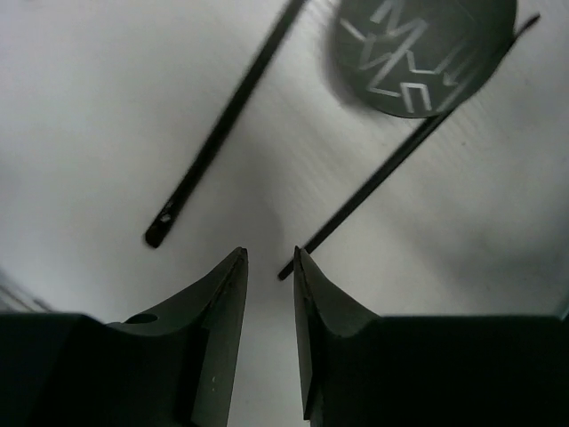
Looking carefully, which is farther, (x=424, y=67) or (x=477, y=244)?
(x=477, y=244)

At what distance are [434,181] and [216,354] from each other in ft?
0.436

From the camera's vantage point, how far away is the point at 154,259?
0.193 m

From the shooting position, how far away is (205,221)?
7.20 inches

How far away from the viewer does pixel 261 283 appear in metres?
0.195

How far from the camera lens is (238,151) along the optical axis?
16.8 cm

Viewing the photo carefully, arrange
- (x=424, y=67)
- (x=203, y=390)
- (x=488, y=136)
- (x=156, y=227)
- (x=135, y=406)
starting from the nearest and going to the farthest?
(x=135, y=406)
(x=203, y=390)
(x=424, y=67)
(x=488, y=136)
(x=156, y=227)

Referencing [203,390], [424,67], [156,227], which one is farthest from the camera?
[156,227]

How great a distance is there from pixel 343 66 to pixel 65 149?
5.54 inches

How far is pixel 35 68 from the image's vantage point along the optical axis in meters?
0.160

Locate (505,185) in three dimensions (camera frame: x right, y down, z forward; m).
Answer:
(0.107, -0.016, 0.167)

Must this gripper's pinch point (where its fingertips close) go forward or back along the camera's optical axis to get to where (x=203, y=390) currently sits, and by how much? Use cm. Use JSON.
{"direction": "back", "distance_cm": 7.8}

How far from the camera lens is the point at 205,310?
0.082 m

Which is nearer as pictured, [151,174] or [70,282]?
[151,174]

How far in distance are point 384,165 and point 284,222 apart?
2.25 inches

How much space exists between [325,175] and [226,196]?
0.168 ft

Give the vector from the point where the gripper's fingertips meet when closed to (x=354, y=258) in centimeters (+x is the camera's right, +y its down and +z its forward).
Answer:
(4.3, 0.5, 3.6)

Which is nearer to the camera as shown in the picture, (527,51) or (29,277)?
(527,51)

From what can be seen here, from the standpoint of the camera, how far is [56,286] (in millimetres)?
204

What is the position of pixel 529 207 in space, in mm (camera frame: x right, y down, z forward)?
(121, -5, 171)

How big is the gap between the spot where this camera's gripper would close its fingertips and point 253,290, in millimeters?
54

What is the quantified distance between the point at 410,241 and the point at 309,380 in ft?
0.423

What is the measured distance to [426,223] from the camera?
17.6 centimetres

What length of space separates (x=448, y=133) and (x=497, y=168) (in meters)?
0.030

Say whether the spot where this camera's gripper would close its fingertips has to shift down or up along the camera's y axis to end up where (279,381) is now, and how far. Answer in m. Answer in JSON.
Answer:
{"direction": "down", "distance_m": 0.087}

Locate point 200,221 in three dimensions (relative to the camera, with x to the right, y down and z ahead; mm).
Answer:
(-44, 1, 183)

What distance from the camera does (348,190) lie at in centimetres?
17.2
